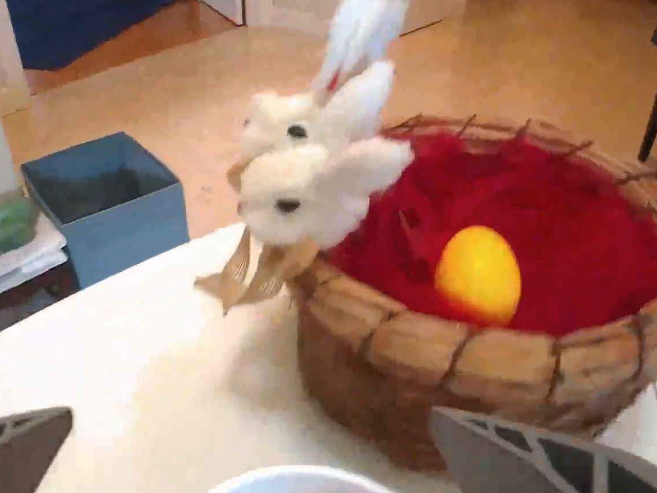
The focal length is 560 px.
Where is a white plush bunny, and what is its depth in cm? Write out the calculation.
Pixel: (309, 189)
Edge pixels: (240, 199), (380, 191)
Span in pixels = √((380 - 240)² + (199 - 191)²) = 140 px
True span ≈ 6.3 cm
Distance = focal length × true span / span in pixels = 560 × 6.3 / 140 = 25.2 cm
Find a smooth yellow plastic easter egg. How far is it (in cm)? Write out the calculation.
Pixel: (477, 272)
Edge pixels: (444, 251), (520, 295)
Span in pixels = √((520 - 444)² + (295 - 251)²) = 88 px
True span ≈ 4.0 cm
Distance = focal length × true span / span in pixels = 560 × 4.0 / 88 = 25.5 cm
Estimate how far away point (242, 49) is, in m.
3.149
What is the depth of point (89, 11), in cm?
381.4
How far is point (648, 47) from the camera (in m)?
3.047
